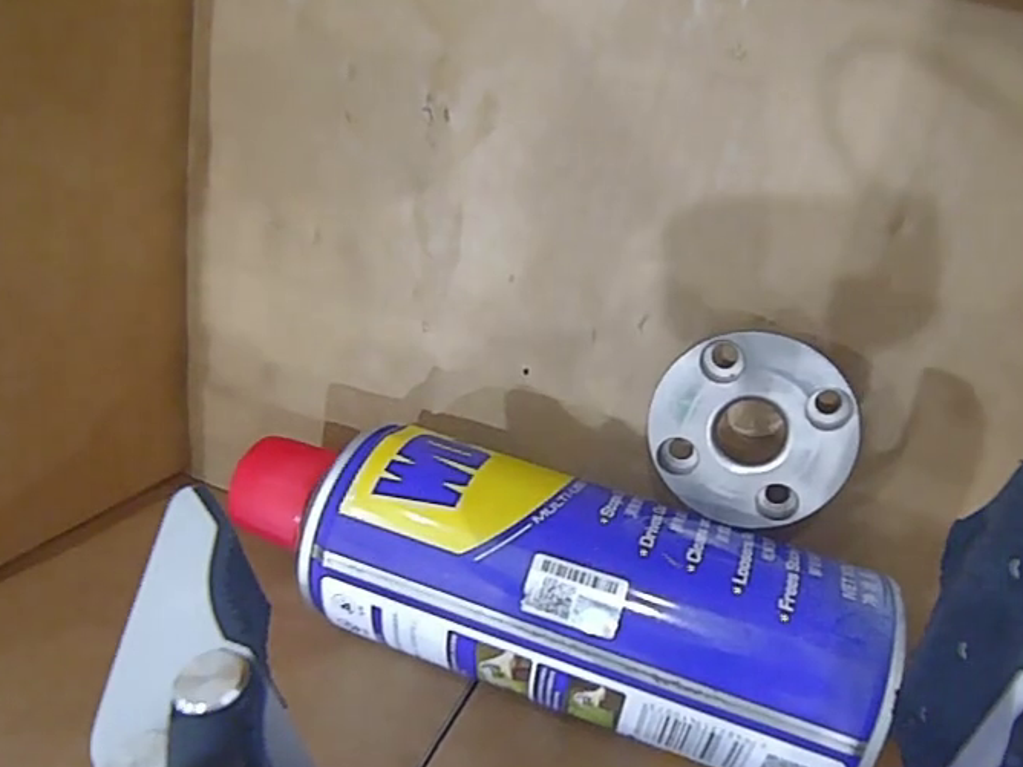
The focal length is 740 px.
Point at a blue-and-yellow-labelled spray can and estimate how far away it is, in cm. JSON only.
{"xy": [748, 654], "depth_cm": 17.7}
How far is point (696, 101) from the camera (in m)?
0.188
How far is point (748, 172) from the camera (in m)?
0.192
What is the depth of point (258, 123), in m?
0.221
